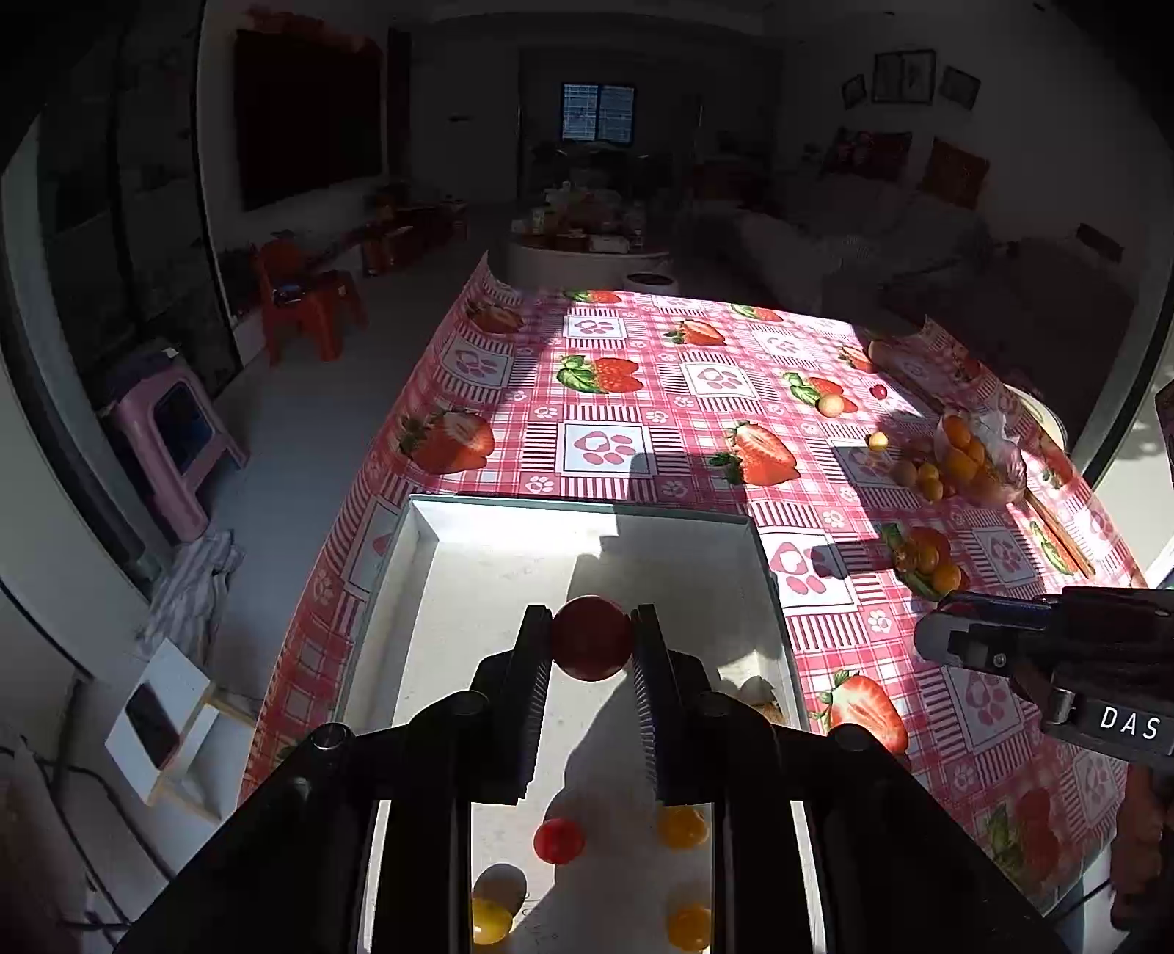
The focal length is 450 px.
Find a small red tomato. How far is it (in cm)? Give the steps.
Pixel: (593, 637)
Edge pixels: (592, 594), (592, 681)
Span in the image = 681 − 594 = 87 px
Real span ≈ 2.3 cm
Distance from the camera = focal length × real span ÷ span in the image = 450 × 2.3 ÷ 87 = 11.9 cm
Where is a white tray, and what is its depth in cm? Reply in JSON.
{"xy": [426, 536], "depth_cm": 26.7}
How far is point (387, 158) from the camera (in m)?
2.57
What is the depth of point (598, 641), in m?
0.11
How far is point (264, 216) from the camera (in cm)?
148.6
